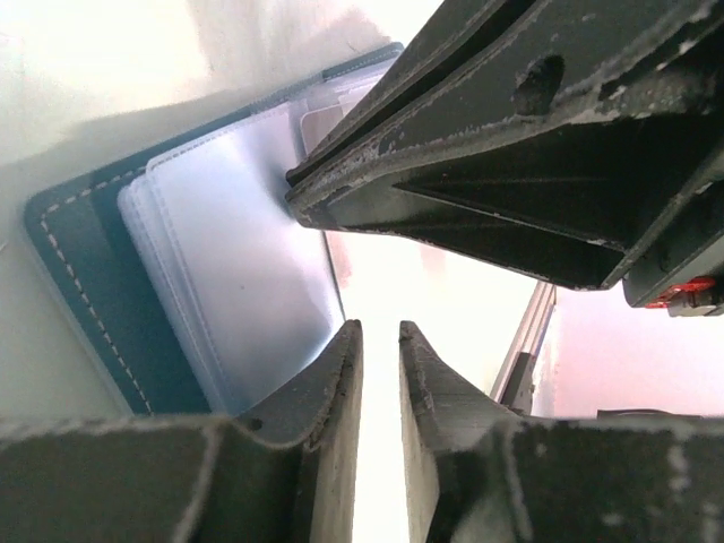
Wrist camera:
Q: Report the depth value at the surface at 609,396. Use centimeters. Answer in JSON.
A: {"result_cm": 66.8}
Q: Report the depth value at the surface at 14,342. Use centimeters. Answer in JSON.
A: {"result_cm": 8.2}
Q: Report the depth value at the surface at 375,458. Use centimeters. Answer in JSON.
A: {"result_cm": 20.3}
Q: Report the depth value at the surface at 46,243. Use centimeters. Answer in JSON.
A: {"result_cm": 8.5}
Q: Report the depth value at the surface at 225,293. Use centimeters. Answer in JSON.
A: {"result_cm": 11.5}
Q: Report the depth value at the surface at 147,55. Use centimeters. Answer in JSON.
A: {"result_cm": 9.9}
